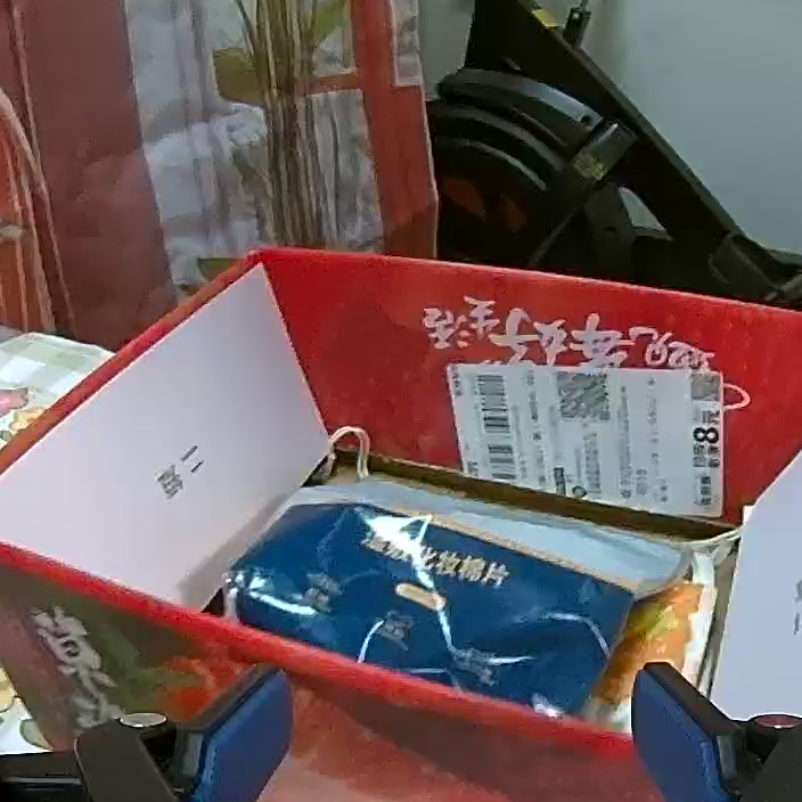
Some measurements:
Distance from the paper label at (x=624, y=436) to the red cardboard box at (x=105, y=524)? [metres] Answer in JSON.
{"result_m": 0.232}
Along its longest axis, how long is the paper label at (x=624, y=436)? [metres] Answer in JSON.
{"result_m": 0.131}
